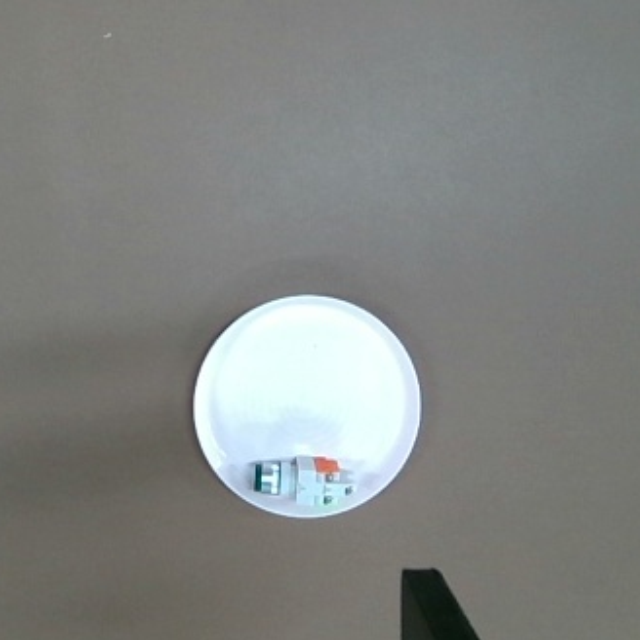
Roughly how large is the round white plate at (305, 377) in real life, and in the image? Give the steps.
True span ~ 18.6 cm
Opposite edges: (194, 405), (420, 405)
Span in pixels = 420 - 194 = 226 px
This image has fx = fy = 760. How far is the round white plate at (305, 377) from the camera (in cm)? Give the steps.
Distance from the camera = focal length * true span / span in pixels = 760 * 18.6 / 226 = 62.5 cm
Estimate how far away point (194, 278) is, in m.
0.626
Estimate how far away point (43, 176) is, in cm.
62.0
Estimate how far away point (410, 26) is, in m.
0.602
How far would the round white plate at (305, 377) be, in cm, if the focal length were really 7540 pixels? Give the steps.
Distance from the camera = focal length * true span / span in pixels = 7540 * 18.6 / 226 = 620.5 cm
